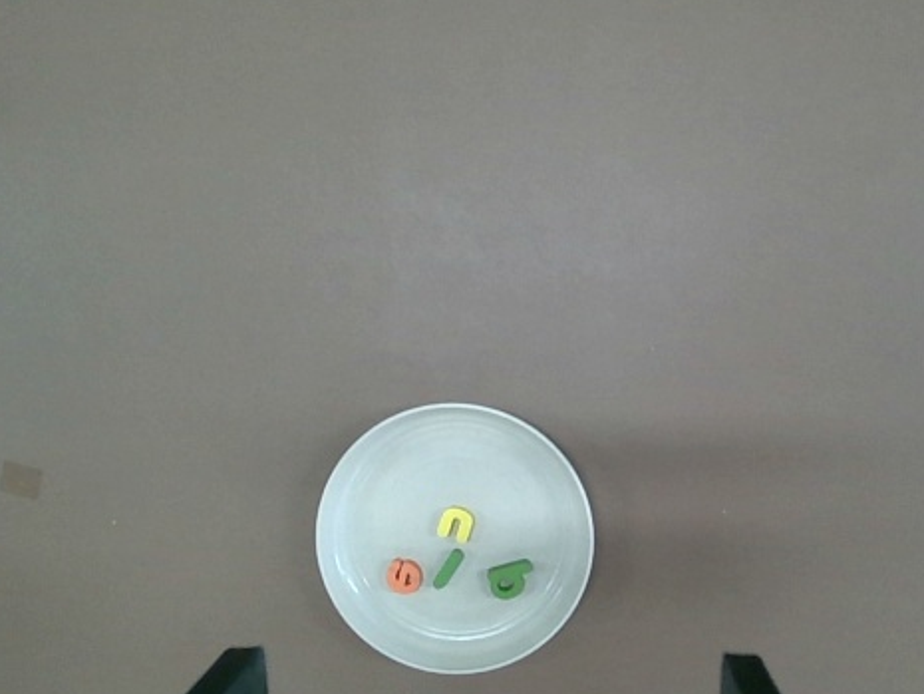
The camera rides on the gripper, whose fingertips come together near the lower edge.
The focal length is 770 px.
Measured left/right from the fingertips, the beige plate @ (362, 605) sits 124 mm to the left.
